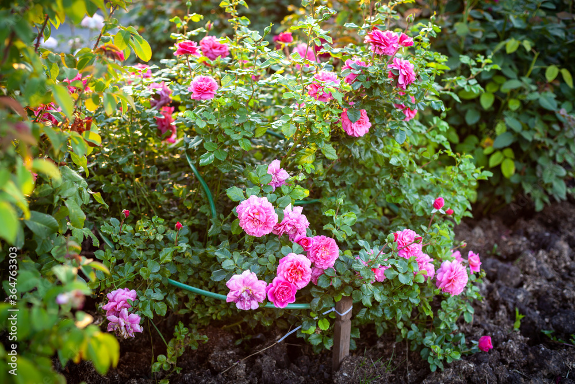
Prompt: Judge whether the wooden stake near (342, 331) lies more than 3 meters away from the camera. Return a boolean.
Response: False

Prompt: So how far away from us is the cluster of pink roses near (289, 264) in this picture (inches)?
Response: 39 inches

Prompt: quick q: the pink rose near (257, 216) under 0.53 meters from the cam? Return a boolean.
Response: False

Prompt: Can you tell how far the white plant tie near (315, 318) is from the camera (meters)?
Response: 1.14 meters

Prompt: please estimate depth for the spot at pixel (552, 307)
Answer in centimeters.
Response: 144 centimeters

